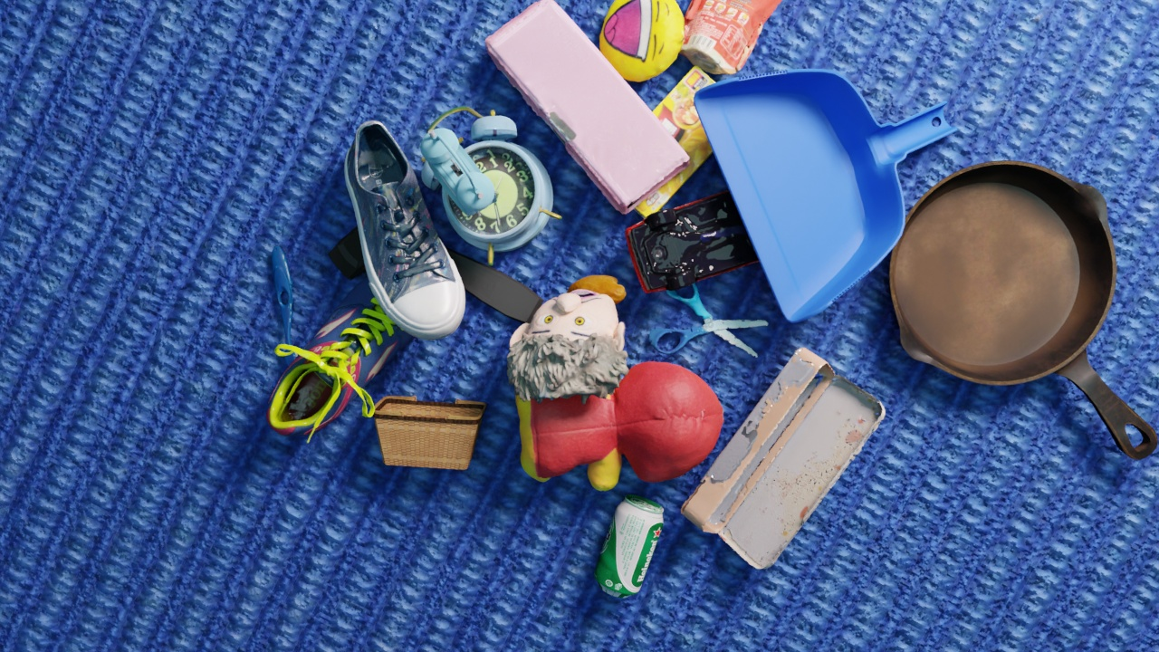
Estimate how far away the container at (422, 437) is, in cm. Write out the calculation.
Opposite edges: (374, 415), (481, 422)
Physical size ≈ 11.4 cm
Size in pixels = sqrt((481 - 374)^2 + (422 - 415)^2) = 107 px
Focal length ≈ 830 px
Depth = focal length * physical size / size in pixels = 830 * 11.4 / 107 = 88.4 cm
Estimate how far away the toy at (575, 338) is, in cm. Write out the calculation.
Opposite edges: (586, 276), (585, 398)
Physical size ≈ 12.1 cm
Size in pixels = sqrt((586 - 585)^2 + (398 - 276)^2) = 122 px
Depth = focal length * physical size / size in pixels = 830 * 12.1 / 122 = 82.3 cm
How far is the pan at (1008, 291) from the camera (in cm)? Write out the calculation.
Opposite edges: (939, 182), (1147, 455)
Physical size ≈ 35.8 cm
Size in pixels = sqrt((1147 - 939)^2 + (455 - 182)^2) = 343 px
Depth = focal length * physical size / size in pixels = 830 * 35.8 / 343 = 86.6 cm
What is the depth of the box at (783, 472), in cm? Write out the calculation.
Opposite edges: (844, 377), (723, 540)
Physical size ≈ 21.0 cm
Size in pixels = sqrt((844 - 723)^2 + (540 - 377)^2) = 203 px
Depth = focal length * physical size / size in pixels = 830 * 21.0 / 203 = 85.9 cm
